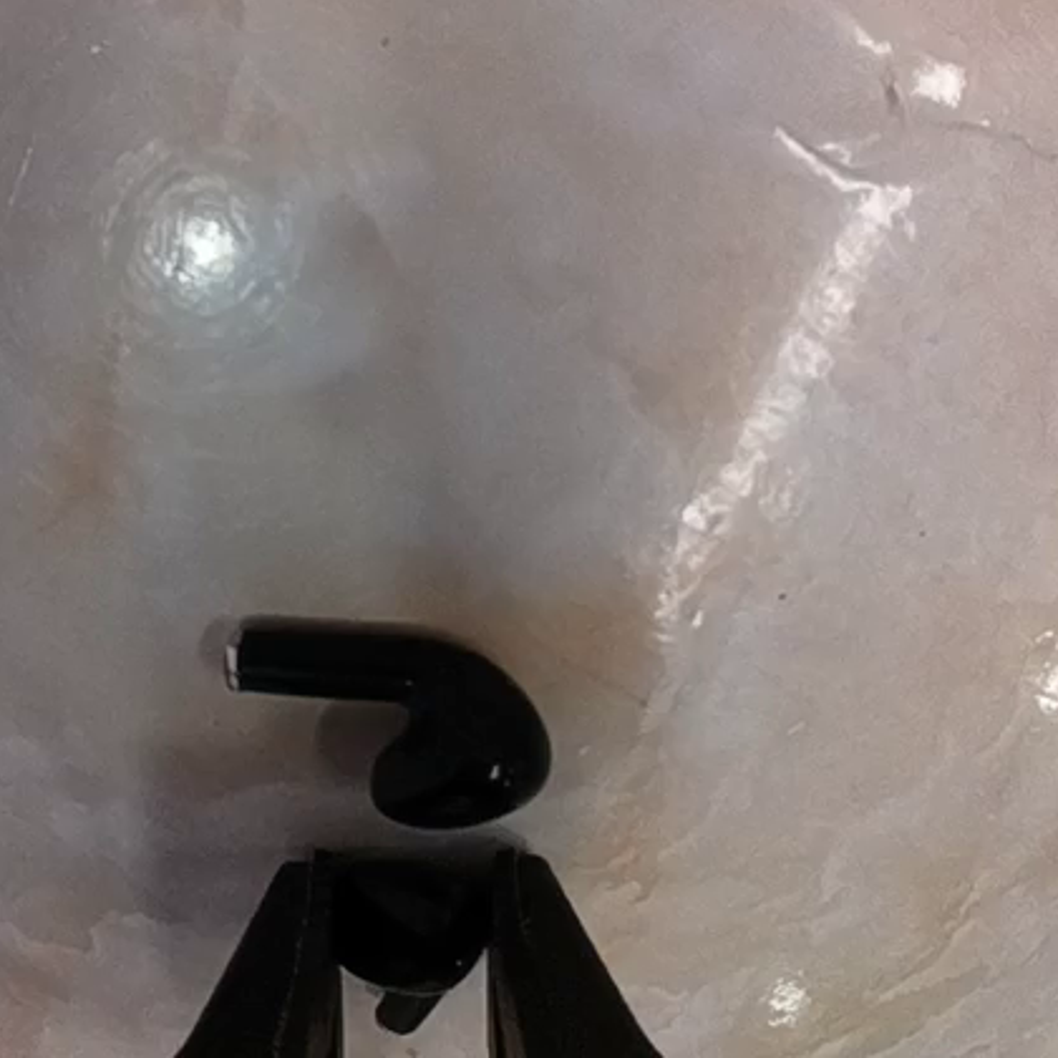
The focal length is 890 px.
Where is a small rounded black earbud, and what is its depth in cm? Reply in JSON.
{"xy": [472, 756], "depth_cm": 7.9}
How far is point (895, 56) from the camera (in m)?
0.07
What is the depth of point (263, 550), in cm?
8.2
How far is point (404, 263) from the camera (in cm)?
7.4
